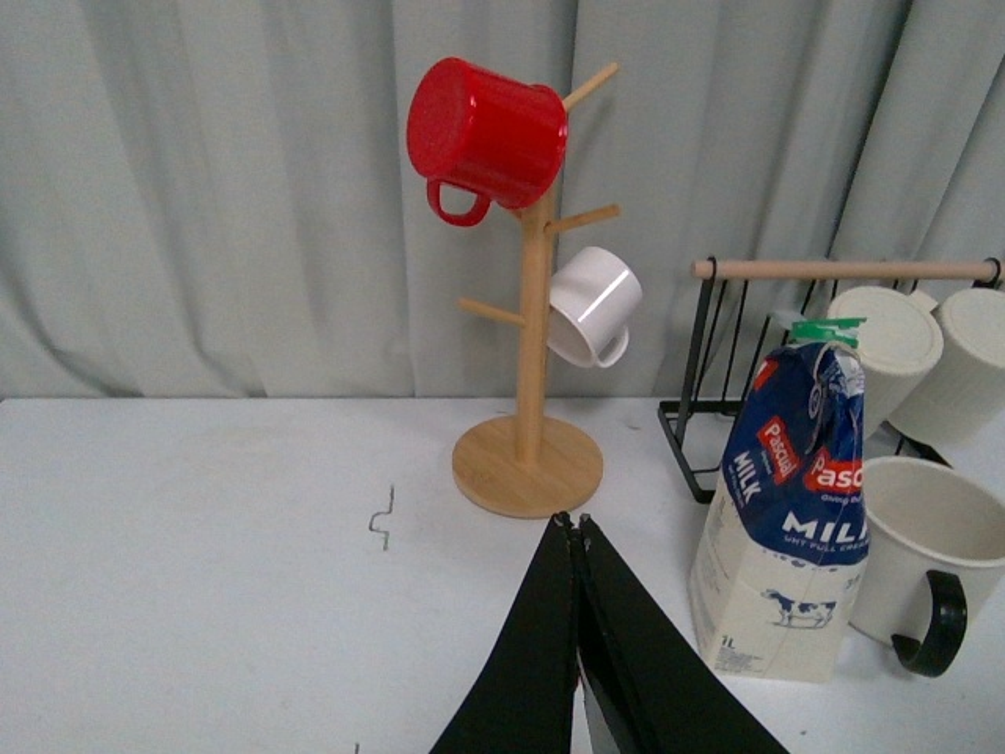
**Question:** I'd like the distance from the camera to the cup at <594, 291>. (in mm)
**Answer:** I'd estimate 463 mm.

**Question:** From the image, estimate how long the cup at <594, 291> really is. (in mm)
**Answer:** Roughly 91 mm at its longest.

